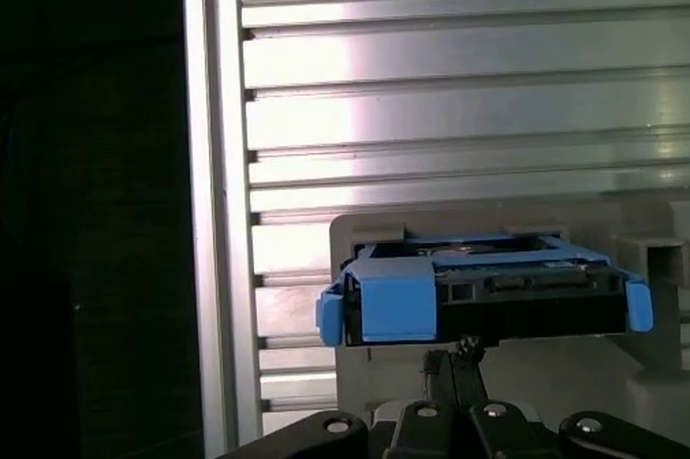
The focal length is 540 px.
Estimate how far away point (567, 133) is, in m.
0.349
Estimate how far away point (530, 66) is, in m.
0.349
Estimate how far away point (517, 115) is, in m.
0.349
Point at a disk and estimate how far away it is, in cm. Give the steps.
Pixel: (480, 294)
Edge pixels: (321, 294), (647, 282)
Span in pixels = √((647 − 321)² + (294 − 282)²) = 326 px
Actual span ≈ 11.4 cm
Distance from the camera = focal length × actual span / span in pixels = 540 × 11.4 / 326 = 18.9 cm
